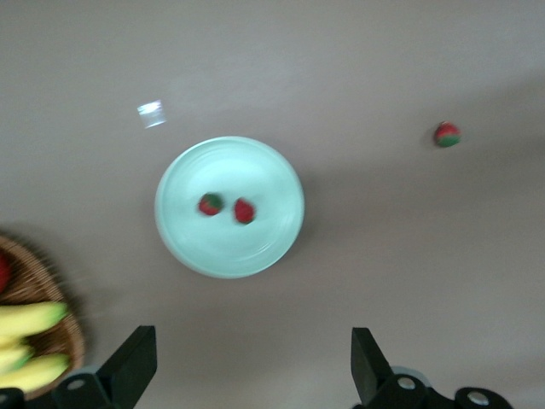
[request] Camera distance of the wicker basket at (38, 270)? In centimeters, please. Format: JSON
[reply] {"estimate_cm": 43.8}
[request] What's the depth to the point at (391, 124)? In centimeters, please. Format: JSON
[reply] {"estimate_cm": 47.0}
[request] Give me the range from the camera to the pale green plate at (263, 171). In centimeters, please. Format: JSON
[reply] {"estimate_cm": 46.5}
